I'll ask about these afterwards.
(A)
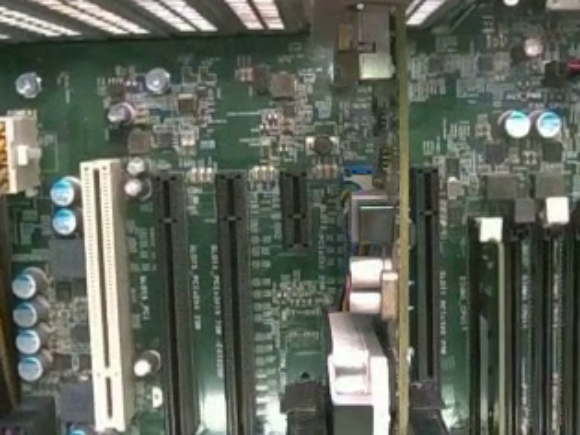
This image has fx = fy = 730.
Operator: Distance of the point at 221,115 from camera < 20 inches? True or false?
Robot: True
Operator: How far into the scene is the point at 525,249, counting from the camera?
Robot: 9.2 inches
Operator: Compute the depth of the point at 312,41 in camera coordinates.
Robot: 9.1 inches
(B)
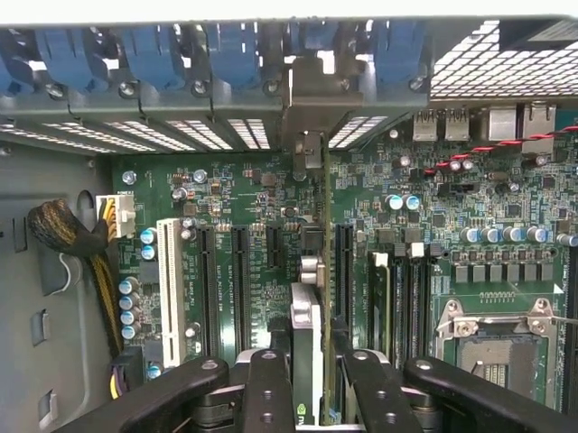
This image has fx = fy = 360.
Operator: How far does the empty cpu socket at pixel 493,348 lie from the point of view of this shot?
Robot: 8.6 inches
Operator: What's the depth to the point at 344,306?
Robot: 8.4 inches
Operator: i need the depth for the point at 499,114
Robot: 7.1 inches
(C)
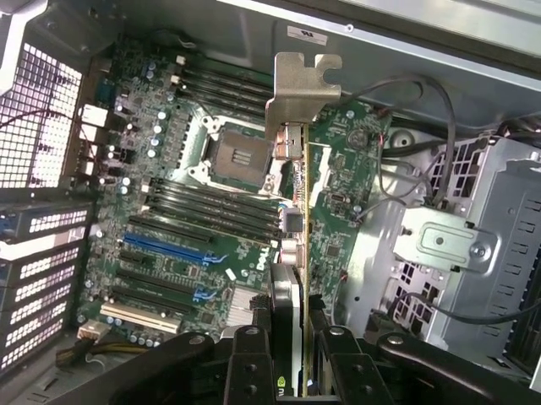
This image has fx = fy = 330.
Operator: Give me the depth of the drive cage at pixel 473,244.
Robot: 11.2 inches
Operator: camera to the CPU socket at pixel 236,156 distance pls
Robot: 14.0 inches
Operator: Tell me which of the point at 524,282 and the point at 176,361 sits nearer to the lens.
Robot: The point at 176,361
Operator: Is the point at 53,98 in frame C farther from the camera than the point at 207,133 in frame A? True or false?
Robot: True
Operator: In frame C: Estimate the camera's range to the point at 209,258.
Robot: 14.0 inches
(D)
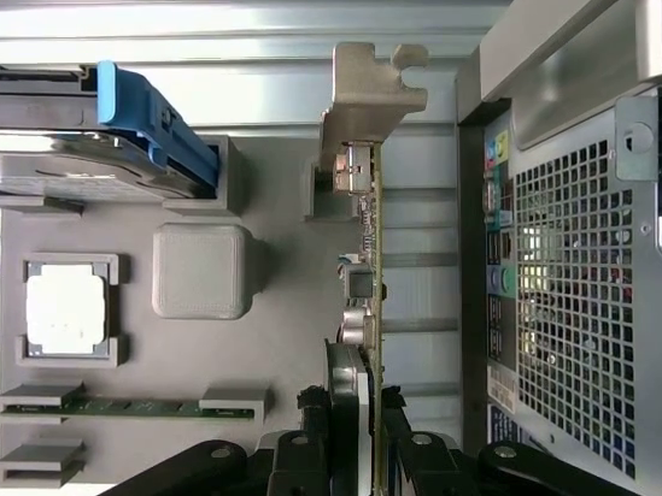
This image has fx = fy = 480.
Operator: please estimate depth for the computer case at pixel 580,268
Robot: 7.0 inches
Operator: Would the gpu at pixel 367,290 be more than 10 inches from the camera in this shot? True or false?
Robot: False
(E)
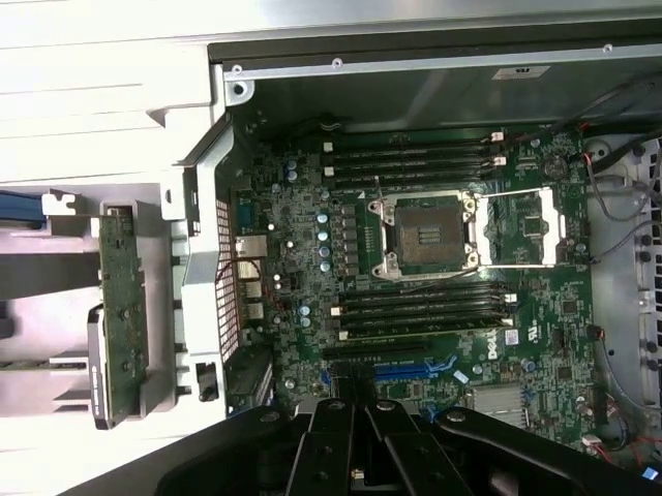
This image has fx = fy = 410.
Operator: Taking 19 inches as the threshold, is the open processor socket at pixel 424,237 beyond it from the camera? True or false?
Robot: False
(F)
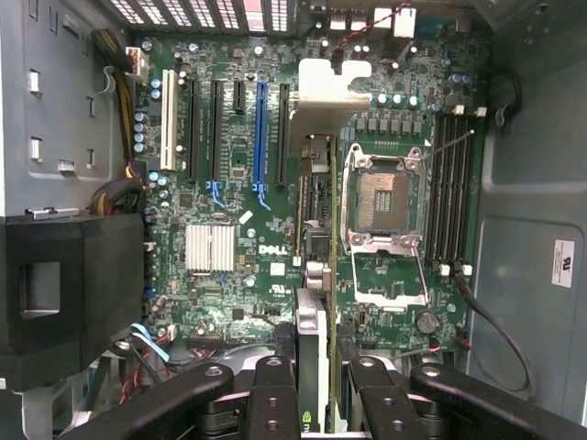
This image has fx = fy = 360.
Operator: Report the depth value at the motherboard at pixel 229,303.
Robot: 13.5 inches
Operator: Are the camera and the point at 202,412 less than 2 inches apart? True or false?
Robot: False
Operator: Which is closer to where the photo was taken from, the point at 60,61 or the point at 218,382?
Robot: The point at 218,382
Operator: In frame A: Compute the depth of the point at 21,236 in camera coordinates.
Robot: 9.5 inches
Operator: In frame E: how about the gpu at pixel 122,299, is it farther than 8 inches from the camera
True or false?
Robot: True
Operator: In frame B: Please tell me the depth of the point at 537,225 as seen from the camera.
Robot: 8.4 inches
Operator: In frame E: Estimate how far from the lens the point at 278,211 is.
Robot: 13.8 inches
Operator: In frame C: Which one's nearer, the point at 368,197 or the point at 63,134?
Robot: The point at 63,134
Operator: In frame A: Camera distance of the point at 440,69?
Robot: 9.0 inches
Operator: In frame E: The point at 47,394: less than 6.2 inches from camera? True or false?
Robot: False
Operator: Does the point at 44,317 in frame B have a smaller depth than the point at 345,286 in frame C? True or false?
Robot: True
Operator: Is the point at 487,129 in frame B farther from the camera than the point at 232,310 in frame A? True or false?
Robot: False
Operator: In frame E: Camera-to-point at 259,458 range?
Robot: 3.7 inches
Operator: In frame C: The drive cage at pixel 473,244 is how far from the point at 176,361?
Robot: 11.0 inches
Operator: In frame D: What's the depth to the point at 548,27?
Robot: 6.7 inches
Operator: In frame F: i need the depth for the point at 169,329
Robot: 13.3 inches
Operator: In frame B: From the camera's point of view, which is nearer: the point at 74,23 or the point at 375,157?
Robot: The point at 74,23
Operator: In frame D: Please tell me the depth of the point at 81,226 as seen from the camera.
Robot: 10.9 inches
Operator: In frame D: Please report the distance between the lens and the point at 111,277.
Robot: 10.5 inches
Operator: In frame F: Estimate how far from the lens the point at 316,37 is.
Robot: 12.7 inches
